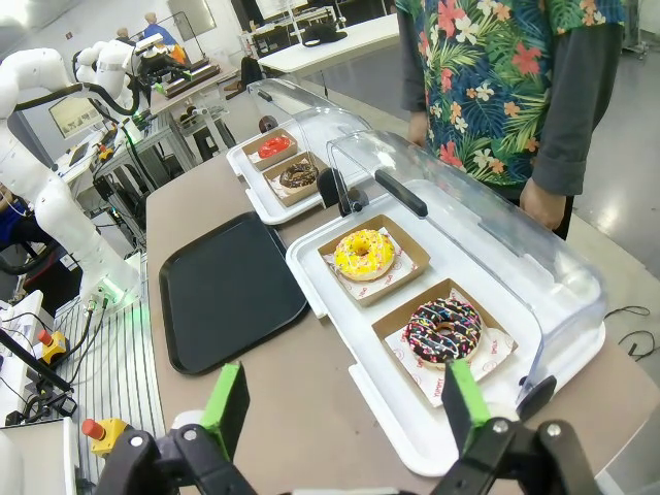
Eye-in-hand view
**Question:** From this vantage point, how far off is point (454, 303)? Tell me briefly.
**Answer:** Its depth is about 17.7 inches.

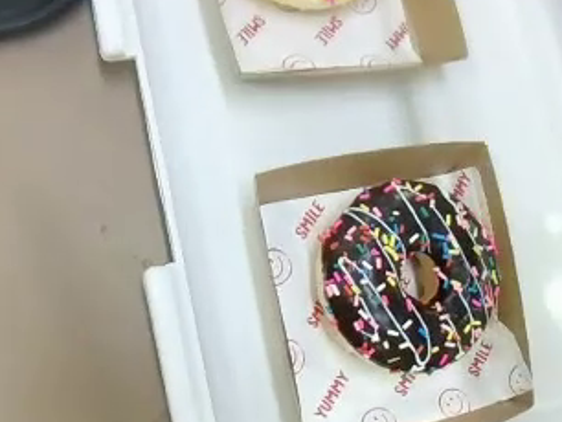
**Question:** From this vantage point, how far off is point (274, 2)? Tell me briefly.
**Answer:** Its depth is about 13.3 inches.

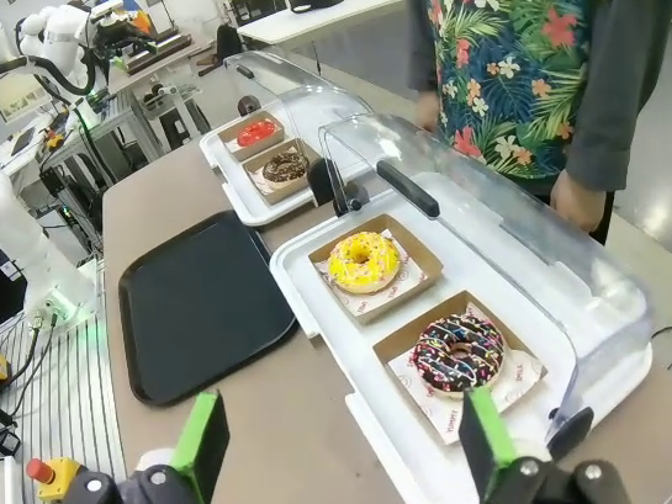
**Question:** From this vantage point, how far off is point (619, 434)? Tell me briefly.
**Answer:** Its depth is about 13.7 inches.

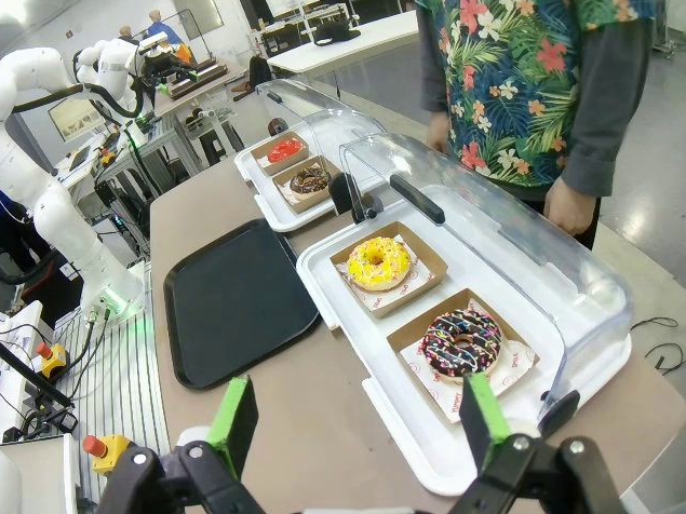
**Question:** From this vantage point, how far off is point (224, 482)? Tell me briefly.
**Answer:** Its depth is about 3.7 inches.

